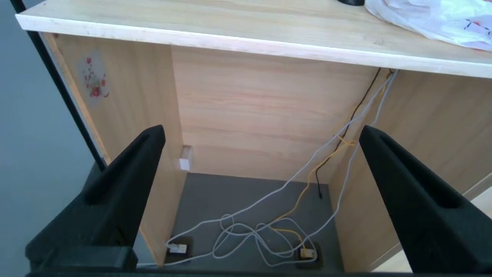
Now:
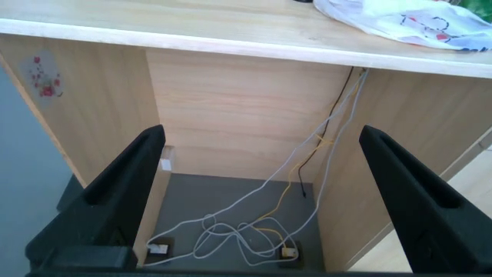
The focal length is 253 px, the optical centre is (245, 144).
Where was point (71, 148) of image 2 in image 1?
[111, 148]
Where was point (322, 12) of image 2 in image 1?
[376, 16]
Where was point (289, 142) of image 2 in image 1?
[308, 143]
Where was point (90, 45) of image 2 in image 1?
[129, 45]
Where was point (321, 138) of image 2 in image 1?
[342, 139]
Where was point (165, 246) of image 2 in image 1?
[184, 246]
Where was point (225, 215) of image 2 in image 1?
[243, 215]
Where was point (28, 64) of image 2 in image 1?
[82, 64]
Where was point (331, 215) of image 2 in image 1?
[351, 217]
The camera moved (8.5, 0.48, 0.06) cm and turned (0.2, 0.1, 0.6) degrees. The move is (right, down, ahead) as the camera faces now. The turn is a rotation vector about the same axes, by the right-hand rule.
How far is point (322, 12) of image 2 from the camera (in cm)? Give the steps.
Same point in image 1: (376, 16)
Lens distortion: small
With the camera's turn undone = (376, 16) rotated by (-0.2, -0.1, -0.6) degrees = (374, 16)
Disparity in x = 374 - 322 = 52 px
Pixels from centre = 374 - 245 = 129 px
Depth = (focal length * move right - pixels from centre * move ahead) / disparity = (253 * 8.5 - 129 * 0.06) / 52 = (2150.5 - 7.74) / 52 = 2142.76 / 52 = 41.2 cm
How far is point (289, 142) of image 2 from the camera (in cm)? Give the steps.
Same point in image 1: (308, 143)
Lens distortion: small
With the camera's turn undone = (308, 143) rotated by (-0.2, -0.1, -0.6) degrees = (308, 143)
Disparity in x = 308 - 289 = 19 px
Pixels from centre = 308 - 245 = 63 px
Depth = (focal length * move right - pixels from centre * move ahead) / disparity = (253 * 8.5 - 63 * 0.06) / 19 = (2150.5 - 3.78) / 19 = 2146.72 / 19 = 113.0 cm
